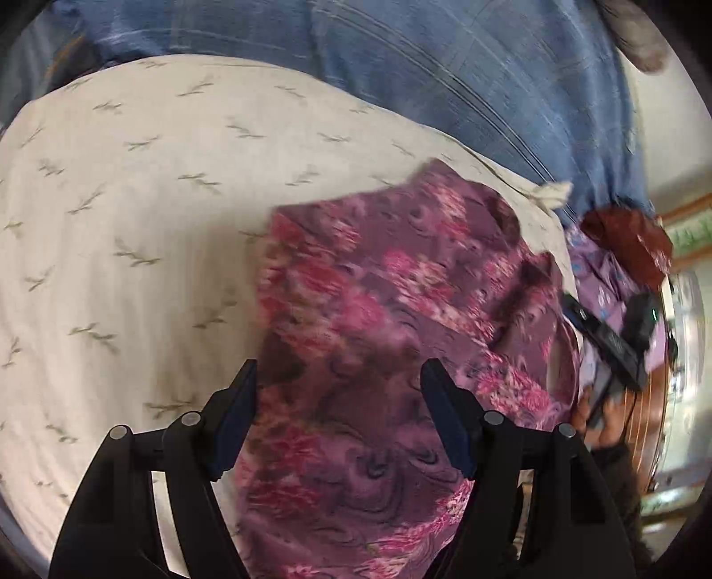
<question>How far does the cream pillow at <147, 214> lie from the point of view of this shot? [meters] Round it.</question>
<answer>0.12 m.</answer>
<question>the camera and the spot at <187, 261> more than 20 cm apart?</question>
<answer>No.</answer>
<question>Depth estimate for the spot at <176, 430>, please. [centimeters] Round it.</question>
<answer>6 cm.</answer>
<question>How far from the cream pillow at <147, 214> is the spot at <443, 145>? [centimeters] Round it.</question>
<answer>29 cm.</answer>
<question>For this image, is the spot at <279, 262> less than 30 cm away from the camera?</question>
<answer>Yes.</answer>
